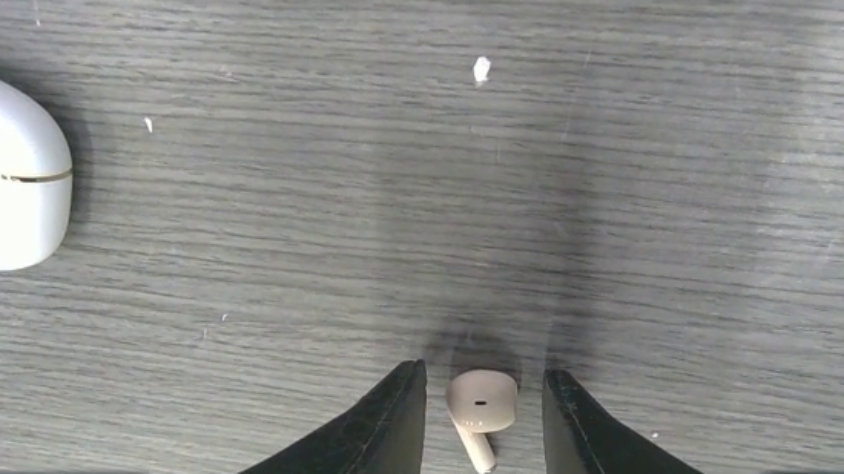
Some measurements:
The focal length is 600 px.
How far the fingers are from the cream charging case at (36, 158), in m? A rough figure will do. approx. 0.11 m
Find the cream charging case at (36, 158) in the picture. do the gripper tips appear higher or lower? lower
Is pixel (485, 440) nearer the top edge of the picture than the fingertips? no
